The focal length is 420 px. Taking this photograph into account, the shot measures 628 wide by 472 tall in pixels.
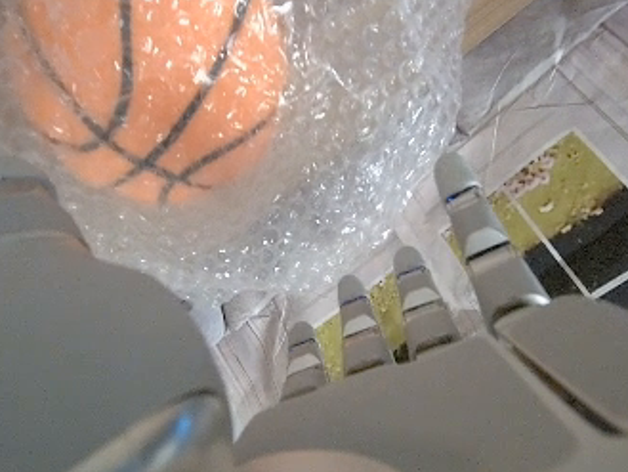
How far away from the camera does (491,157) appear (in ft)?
1.434

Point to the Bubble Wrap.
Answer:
[344, 155]

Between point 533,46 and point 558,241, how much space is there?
0.193m

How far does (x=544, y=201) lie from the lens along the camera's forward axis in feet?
1.310

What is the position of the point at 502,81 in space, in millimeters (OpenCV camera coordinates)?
(196, -146, 449)

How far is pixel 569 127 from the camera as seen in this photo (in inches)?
15.87

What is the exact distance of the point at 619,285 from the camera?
0.351 meters

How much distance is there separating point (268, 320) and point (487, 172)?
12.18 inches

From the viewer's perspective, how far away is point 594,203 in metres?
0.376

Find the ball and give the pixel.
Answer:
[149, 69]

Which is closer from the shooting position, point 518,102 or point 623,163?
point 623,163

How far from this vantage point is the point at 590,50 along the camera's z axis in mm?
412

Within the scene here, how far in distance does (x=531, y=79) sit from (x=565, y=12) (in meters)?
0.084

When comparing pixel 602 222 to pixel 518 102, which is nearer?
pixel 602 222

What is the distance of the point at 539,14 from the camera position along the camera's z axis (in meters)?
0.466

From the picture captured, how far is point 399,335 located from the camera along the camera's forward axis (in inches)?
17.99

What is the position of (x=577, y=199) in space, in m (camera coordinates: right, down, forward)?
(0.237, -0.029, 0.384)

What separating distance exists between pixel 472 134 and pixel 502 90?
4.9 centimetres
